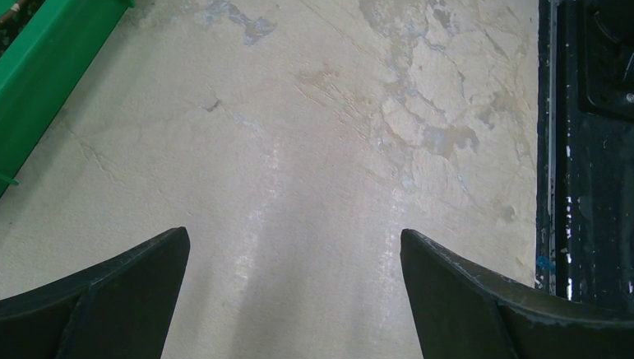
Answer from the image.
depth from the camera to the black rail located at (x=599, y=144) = 30 cm.
